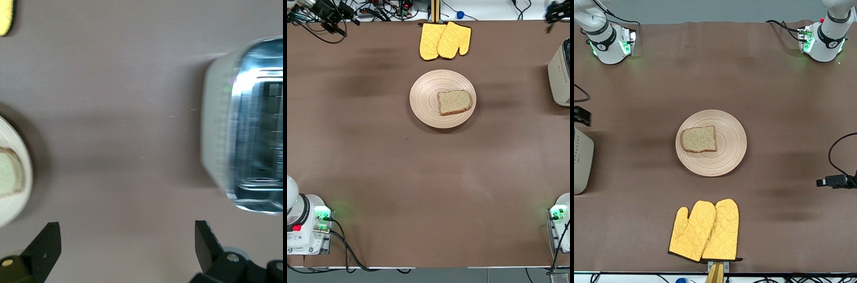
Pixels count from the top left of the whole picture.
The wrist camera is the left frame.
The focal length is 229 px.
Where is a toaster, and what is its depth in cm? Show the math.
Pixel: (271, 123)
Edge pixels: (265, 38), (265, 213)
Size in the image = 213 − 38 = 175 px
True size ≈ 24.5 cm
Depth = focal length × true size ÷ size in the image = 229 × 24.5 ÷ 175 = 32.1 cm
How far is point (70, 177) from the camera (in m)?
0.520
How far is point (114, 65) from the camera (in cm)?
46.3
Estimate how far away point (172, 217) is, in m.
0.539
